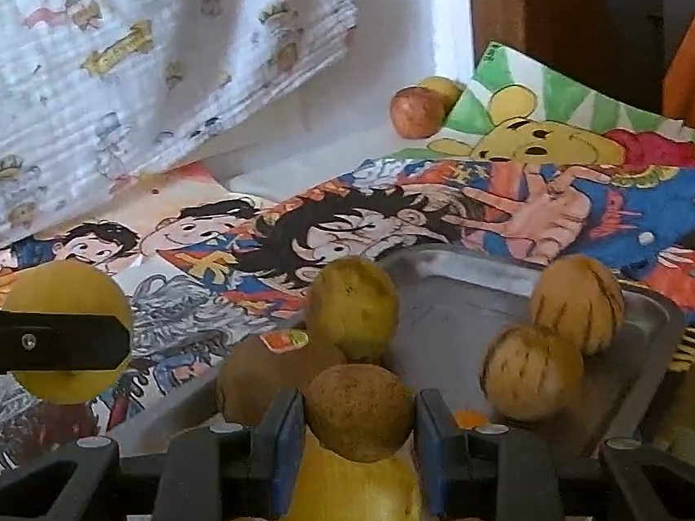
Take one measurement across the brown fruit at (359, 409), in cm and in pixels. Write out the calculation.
Real size ≈ 2.2 cm
Endpoints: (357, 462), (361, 364)
Size in the image = √((361 − 357)² + (462 − 364)²) = 98 px
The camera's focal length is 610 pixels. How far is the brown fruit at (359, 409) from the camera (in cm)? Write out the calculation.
Distance from the camera = focal length × real size / size in the image = 610 × 2.2 / 98 = 13.7 cm
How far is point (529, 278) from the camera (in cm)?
37.6
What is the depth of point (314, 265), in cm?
44.6
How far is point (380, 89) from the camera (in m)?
0.736
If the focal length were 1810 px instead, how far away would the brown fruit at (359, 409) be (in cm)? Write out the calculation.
Distance from the camera = focal length × real size / size in the image = 1810 × 2.2 / 98 = 40.6 cm
